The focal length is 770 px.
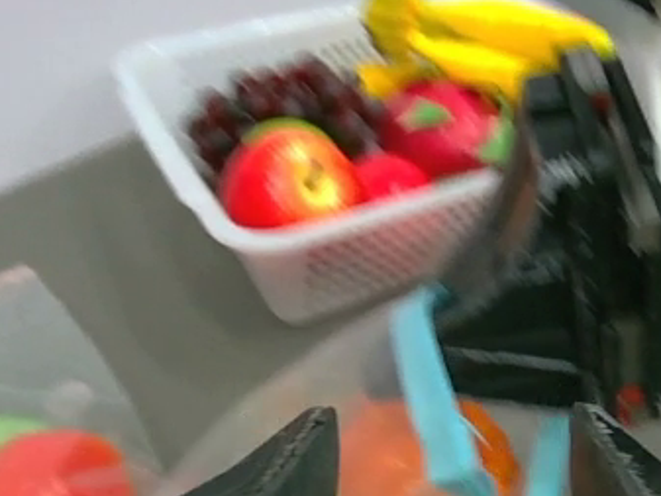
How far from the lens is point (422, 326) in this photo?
9.33 inches

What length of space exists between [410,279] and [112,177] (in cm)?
27.4

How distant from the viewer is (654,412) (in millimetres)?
217

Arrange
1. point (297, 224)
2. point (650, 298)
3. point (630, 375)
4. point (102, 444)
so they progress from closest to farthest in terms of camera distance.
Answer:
1. point (650, 298)
2. point (630, 375)
3. point (102, 444)
4. point (297, 224)

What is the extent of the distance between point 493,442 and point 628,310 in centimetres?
9.7

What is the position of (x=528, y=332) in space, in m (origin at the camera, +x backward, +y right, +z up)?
(-0.232, 0.061, -0.026)

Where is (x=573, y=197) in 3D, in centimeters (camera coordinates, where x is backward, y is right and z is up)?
(-18.3, 5.9, 1.3)

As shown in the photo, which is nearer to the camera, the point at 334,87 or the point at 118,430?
the point at 118,430

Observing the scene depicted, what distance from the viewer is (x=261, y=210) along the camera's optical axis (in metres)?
0.446

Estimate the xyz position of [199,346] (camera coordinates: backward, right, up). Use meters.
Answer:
(-0.509, -0.084, -0.064)

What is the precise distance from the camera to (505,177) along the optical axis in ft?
0.738

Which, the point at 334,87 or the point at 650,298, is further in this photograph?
the point at 334,87

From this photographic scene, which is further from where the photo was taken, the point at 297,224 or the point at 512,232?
the point at 297,224

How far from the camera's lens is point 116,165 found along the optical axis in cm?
67.2

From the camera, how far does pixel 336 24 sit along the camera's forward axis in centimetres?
64.6

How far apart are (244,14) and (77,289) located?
1.045 ft

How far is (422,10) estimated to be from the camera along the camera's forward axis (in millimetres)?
582

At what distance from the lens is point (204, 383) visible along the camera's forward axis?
484mm

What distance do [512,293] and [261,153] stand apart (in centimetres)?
25.9

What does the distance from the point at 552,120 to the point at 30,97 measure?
1.746 feet

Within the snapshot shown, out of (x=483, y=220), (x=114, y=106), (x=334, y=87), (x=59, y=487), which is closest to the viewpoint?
(x=483, y=220)

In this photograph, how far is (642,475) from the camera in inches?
3.95

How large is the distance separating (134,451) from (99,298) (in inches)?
5.67
